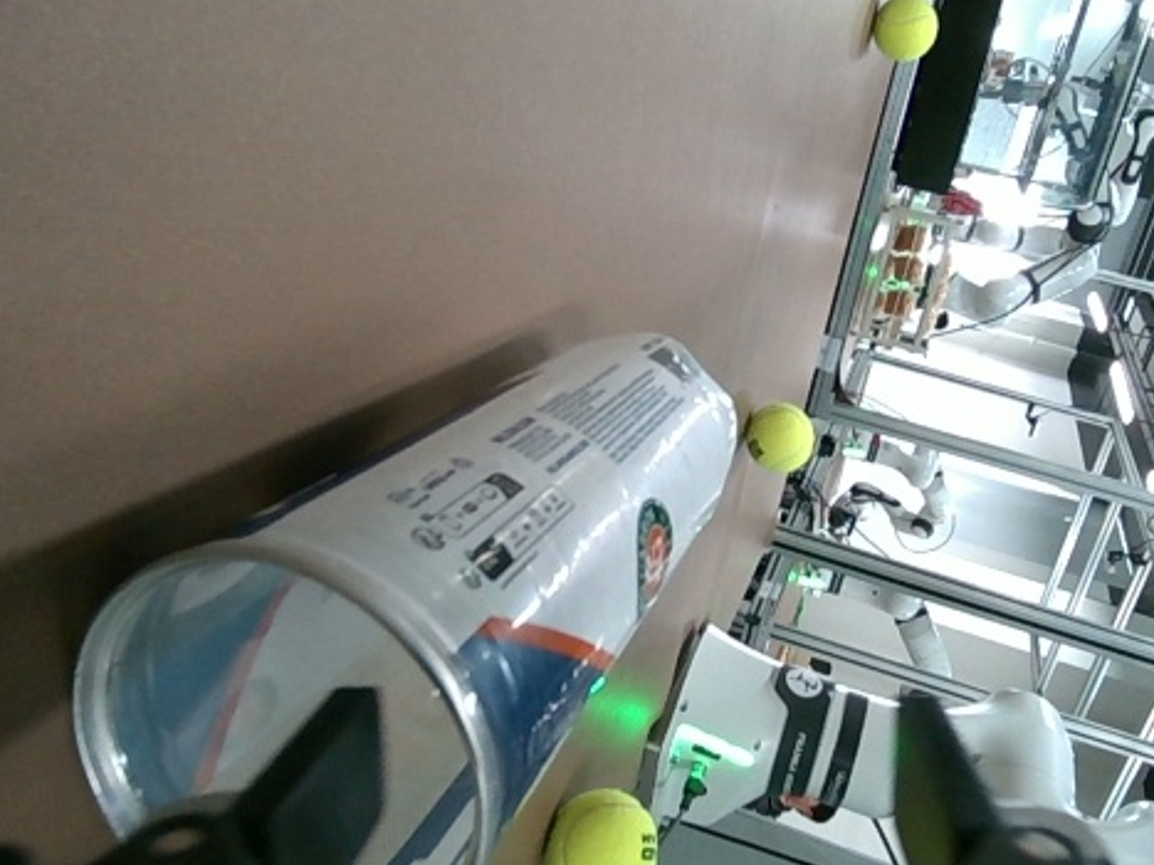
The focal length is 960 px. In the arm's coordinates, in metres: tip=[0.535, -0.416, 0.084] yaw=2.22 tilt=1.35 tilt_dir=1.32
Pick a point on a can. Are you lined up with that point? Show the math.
Can: at (522, 507)
Spot straight below the gripper: (531, 717)
Offset right in the image ≈ 0.037 m
Offset up in the image ≈ 0.001 m
Image right, in the arm's axes = (cos(yaw), sin(yaw)) = (cos(2.22), sin(2.22)) = (-0.605, 0.797)
Image up, in the arm's axes = (-sin(yaw), cos(yaw)) = (-0.797, -0.605)
Move = offset right × image right + offset up × image up = 0.037 × (-0.605, 0.797) + 0.001 × (-0.797, -0.605) = (-0.023, 0.029) m
Target = tip + move = (0.535, -0.416) + (-0.023, 0.029) = (0.512, -0.387) m
Distance to move = √((-0.023)² + 0.029²) = 0.037 m
Lined up (within 0.02 m)? 0.037 ≥ 0.02, so no
